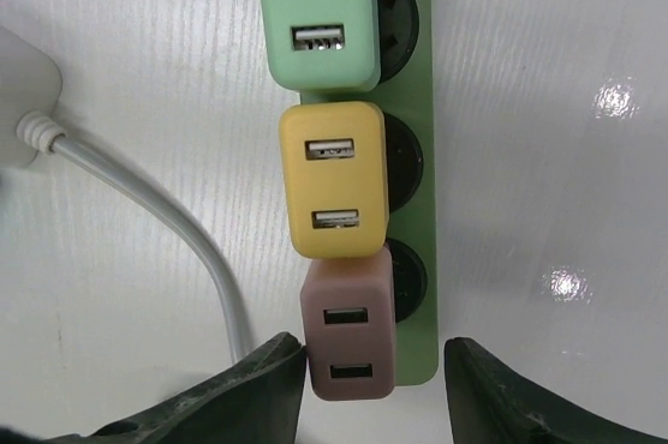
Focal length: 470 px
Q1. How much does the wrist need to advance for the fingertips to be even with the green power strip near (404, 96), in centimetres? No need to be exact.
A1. Looks like 7 cm.

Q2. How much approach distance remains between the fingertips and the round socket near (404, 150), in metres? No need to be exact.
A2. Around 0.06 m forward.

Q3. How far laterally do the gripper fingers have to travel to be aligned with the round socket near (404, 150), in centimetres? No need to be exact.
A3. 1 cm to the right, approximately.

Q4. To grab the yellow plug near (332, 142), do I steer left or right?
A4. That's left.

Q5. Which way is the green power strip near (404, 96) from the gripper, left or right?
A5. Right, as far as I can tell.

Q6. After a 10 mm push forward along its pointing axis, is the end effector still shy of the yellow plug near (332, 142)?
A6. yes

